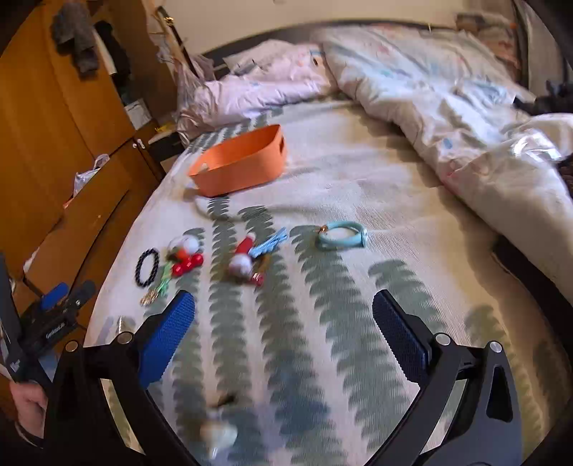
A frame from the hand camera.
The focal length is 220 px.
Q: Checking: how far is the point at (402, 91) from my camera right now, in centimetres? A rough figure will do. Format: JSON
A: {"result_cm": 46}
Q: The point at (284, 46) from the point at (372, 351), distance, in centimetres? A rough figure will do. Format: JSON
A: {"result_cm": 139}
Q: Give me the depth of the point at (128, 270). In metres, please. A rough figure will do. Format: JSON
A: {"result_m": 0.34}
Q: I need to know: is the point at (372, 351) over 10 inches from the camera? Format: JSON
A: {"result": false}
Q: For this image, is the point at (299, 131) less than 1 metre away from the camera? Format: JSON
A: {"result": true}
